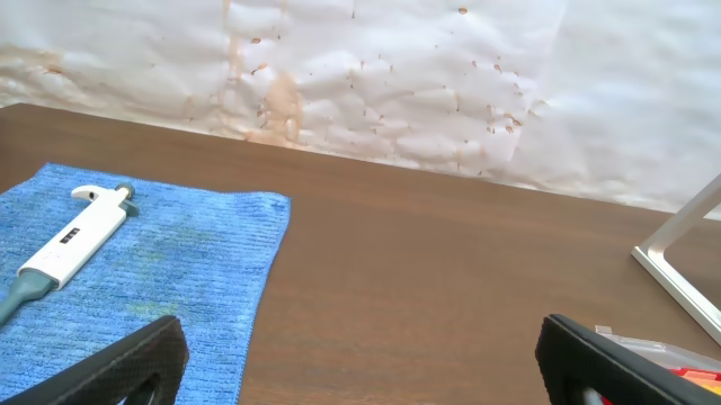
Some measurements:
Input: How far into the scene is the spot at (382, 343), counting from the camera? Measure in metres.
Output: about 0.300 m
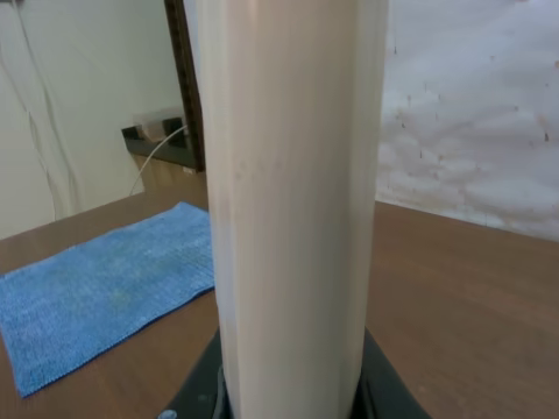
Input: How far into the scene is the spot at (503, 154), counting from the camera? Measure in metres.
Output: about 0.417 m
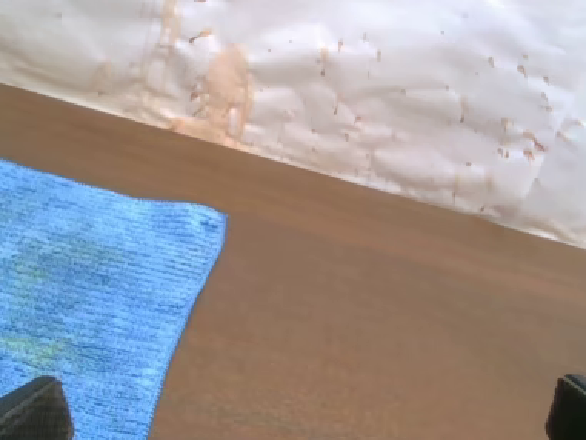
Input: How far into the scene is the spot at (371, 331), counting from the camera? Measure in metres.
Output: about 0.386 m
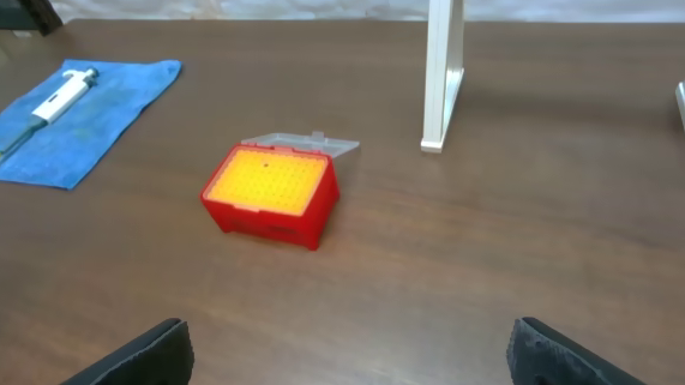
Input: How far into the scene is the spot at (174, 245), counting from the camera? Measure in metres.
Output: about 0.447 m
